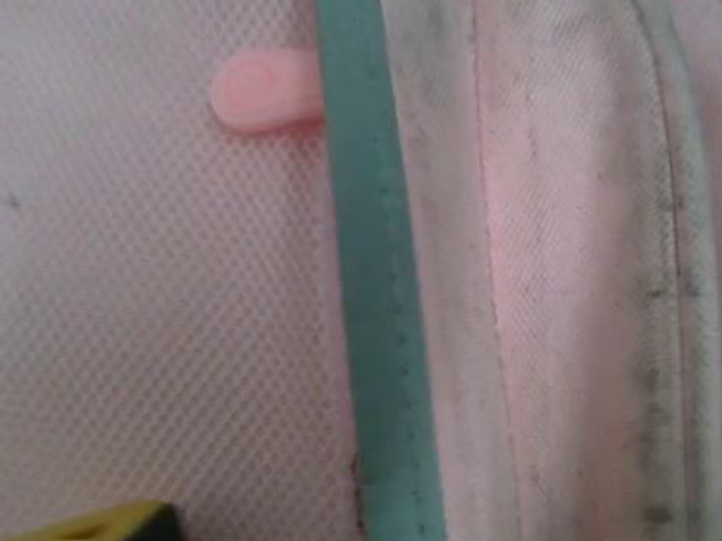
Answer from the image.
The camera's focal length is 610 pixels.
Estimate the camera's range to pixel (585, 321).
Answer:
approx. 0.087 meters
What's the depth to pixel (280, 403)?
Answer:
approx. 0.085 meters
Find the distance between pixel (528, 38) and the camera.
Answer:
approx. 0.098 meters
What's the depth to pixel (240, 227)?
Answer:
approx. 0.090 meters
